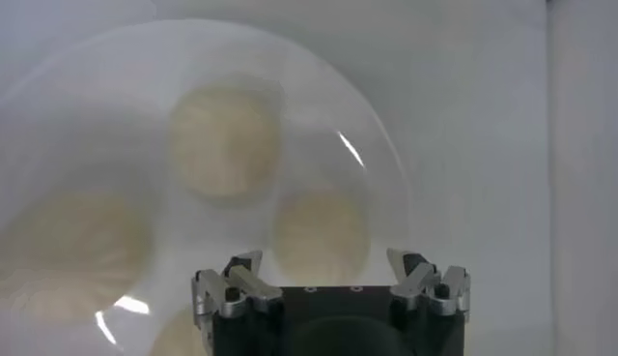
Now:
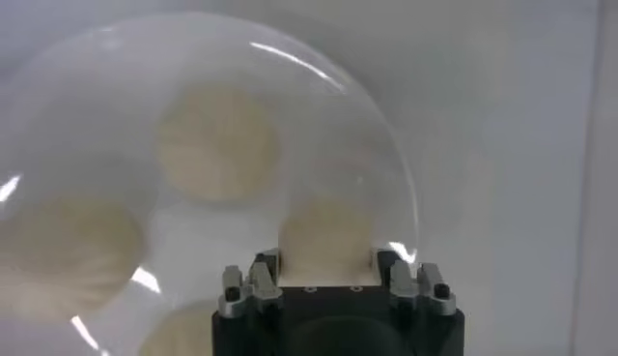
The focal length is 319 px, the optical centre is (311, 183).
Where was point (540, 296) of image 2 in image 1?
[516, 275]
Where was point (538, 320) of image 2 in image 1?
[517, 297]
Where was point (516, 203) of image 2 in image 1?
[489, 191]
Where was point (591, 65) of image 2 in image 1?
[539, 73]
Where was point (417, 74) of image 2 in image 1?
[398, 79]
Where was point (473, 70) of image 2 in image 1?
[445, 76]
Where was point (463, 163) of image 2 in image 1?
[442, 157]
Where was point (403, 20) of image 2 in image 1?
[383, 34]
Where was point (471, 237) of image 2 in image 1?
[454, 223]
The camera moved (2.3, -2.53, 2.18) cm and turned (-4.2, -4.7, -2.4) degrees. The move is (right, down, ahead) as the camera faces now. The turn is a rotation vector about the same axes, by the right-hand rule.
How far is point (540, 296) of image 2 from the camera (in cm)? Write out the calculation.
Same point in image 1: (516, 275)
Lens distortion: small
With the camera's turn undone = (516, 275) rotated by (4.2, 4.7, 2.4) degrees = (547, 264)
Disparity in y = 264 − 296 = -32 px
Pixels from centre = 264 − 183 = 81 px
Depth = (focal length × move down − pixels from centre × move ahead) / disparity = (319 × (-2.53) − 81 × 2.18) / (-32) = (-807.07 − 176.58) / (-32) = -983.65 / (-32) = 30.7 cm
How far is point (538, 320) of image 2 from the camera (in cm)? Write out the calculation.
Same point in image 1: (517, 297)
Lens distortion: small
With the camera's turn undone = (517, 297) rotated by (4.2, 4.7, 2.4) degrees = (546, 286)
Disparity in y = 286 − 320 = -34 px
Pixels from centre = 286 − 183 = 103 px
Depth = (focal length × move down − pixels from centre × move ahead) / disparity = (319 × (-2.53) − 103 × 2.18) / (-34) = (-807.07 − 224.54) / (-34) = -1031.61 / (-34) = 30.3 cm
